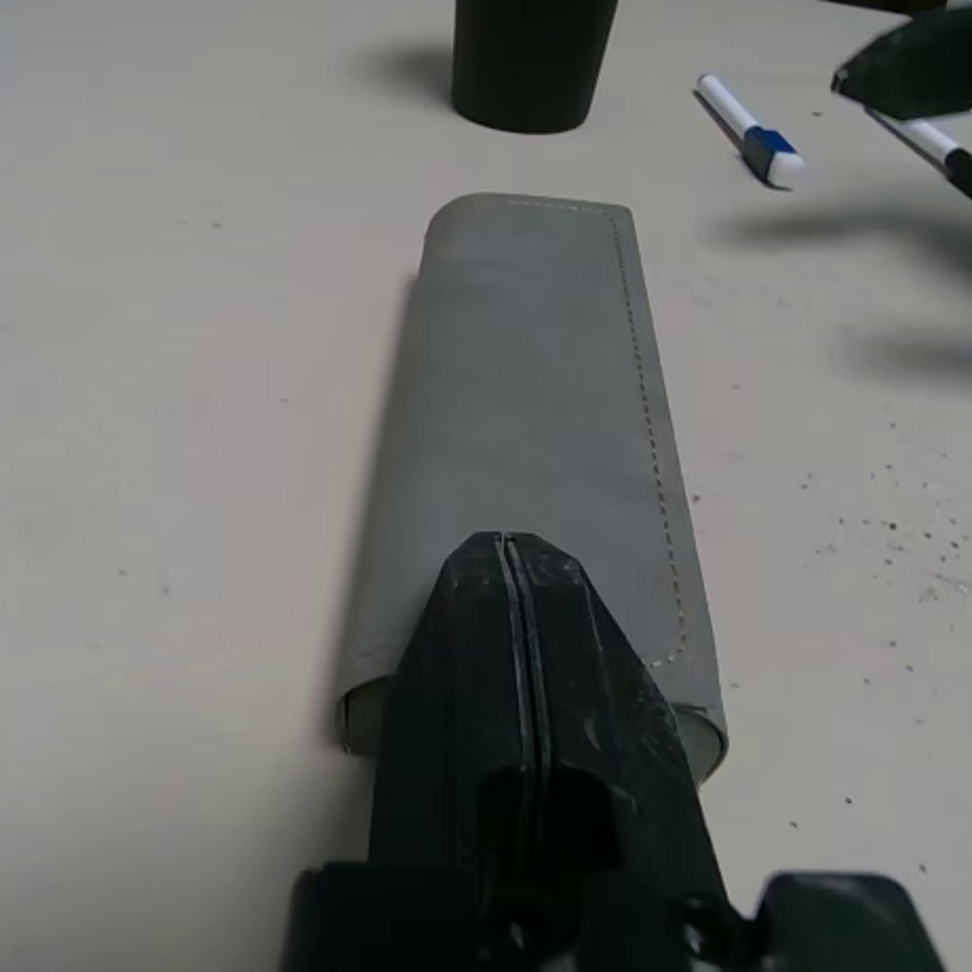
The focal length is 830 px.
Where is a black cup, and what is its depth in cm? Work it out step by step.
Position in the image: (534, 17)
Edge pixels: (454, 40), (603, 48)
Size in the image = √((603 - 454)² + (48 - 40)²) = 149 px
Actual size ≈ 5.9 cm
Depth = focal length × actual size / size in the image = 830 × 5.9 / 149 = 32.9 cm
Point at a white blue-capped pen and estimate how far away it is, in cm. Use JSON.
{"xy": [764, 148], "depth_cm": 31.8}
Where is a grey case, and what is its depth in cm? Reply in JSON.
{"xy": [530, 424], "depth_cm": 15.5}
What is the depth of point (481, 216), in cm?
21.3
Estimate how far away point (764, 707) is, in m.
0.146
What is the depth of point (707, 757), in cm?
11.7
